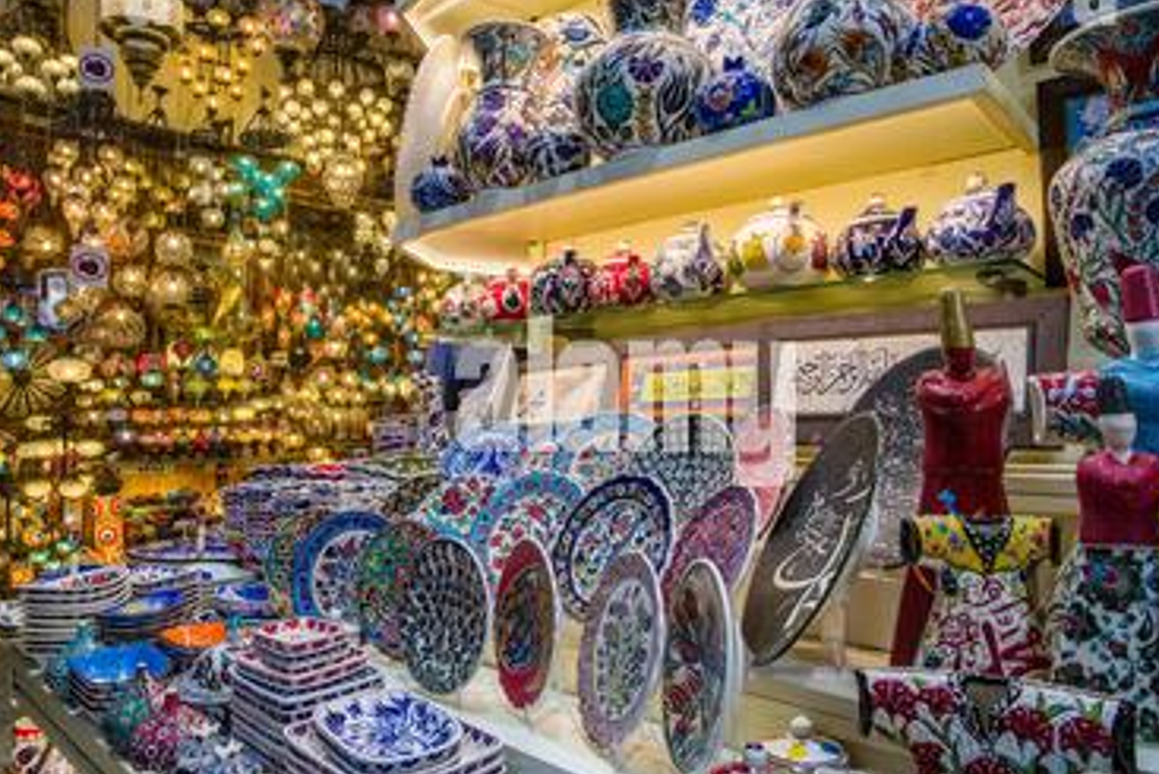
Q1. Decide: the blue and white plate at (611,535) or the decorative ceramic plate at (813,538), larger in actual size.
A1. the decorative ceramic plate

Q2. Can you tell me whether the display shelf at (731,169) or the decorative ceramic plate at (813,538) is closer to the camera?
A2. the decorative ceramic plate

